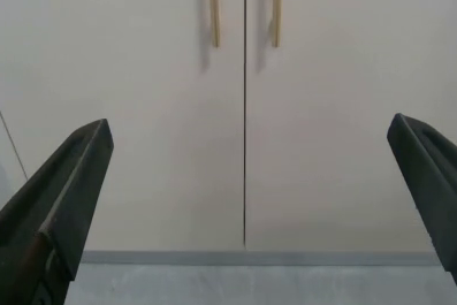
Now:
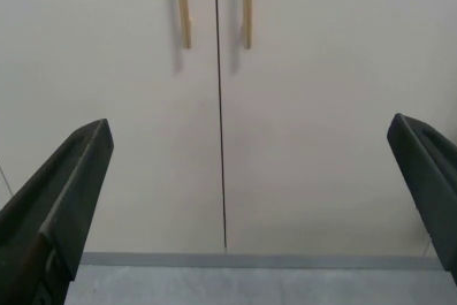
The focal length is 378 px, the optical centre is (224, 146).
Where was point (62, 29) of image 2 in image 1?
[91, 28]
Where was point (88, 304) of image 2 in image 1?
[106, 303]
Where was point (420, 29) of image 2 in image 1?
[444, 27]
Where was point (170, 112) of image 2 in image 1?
[195, 110]
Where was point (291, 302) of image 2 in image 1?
[309, 299]
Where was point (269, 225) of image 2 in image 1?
[289, 222]
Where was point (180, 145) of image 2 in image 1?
[203, 143]
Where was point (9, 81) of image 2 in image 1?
[36, 79]
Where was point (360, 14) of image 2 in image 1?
[386, 12]
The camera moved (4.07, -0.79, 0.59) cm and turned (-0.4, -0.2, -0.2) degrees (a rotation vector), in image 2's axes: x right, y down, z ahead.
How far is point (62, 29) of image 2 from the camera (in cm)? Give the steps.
Same point in image 1: (91, 28)
Lens distortion: small
Corrected for the turn = (91, 28) rotated by (0.4, 0.2, 0.2) degrees = (93, 25)
Parallax in x = 93 − 62 = 31 px
Pixels from centre = 93 − 224 = -131 px
Depth = (focal length × move right − pixels from centre × move ahead) ÷ parallax = (378 × 4.07 − (-131) × 0.59) ÷ 31 = (1538.46 − (-77.29)) ÷ 31 = 1615.75 ÷ 31 = 52.1 cm
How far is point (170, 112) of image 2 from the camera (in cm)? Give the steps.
Same point in image 1: (195, 110)
Lens distortion: small
Corrected for the turn = (195, 110) rotated by (0.4, 0.2, 0.2) degrees = (196, 107)
Parallax in x = 196 − 170 = 26 px
Pixels from centre = 196 − 224 = -28 px
Depth = (focal length × move right − pixels from centre × move ahead) ÷ parallax = (378 × 4.07 − (-28) × 0.59) ÷ 26 = (1538.46 − (-16.52)) ÷ 26 = 1554.98 ÷ 26 = 59.8 cm
